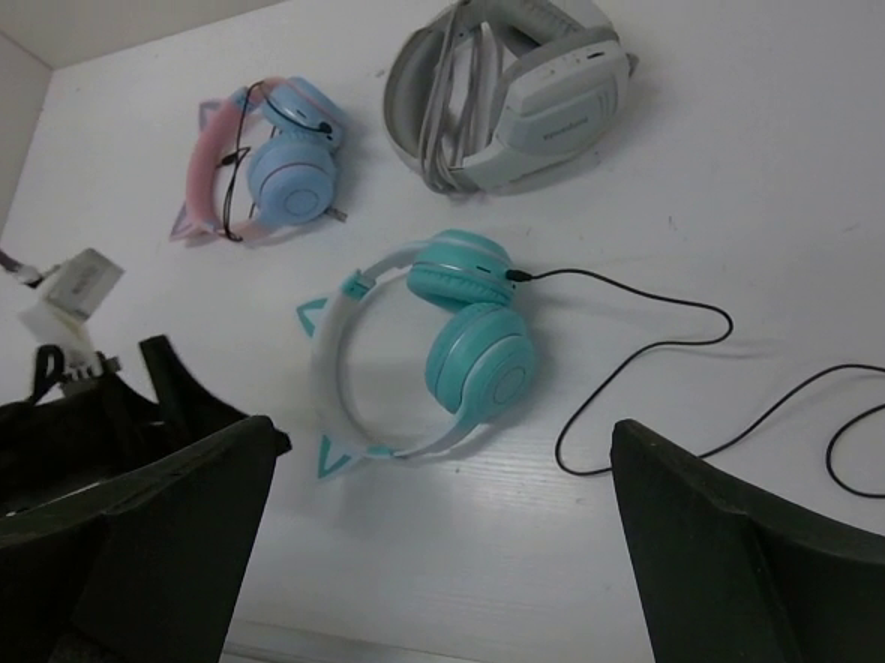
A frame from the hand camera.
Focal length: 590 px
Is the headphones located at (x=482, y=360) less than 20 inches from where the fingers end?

Yes

